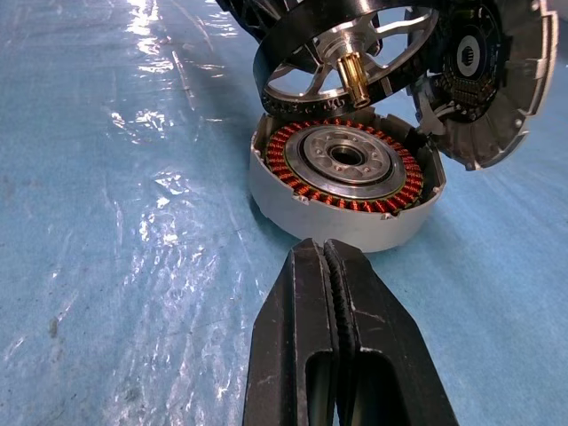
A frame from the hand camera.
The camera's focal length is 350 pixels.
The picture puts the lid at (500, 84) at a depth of 11.8 cm.
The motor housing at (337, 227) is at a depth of 13.7 cm.
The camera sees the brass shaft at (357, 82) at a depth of 14.6 cm.
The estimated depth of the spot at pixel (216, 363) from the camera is 12.9 cm.
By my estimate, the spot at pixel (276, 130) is 17.7 cm from the camera.
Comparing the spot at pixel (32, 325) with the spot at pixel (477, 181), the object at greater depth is the spot at pixel (477, 181).
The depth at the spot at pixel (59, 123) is 20.9 cm.
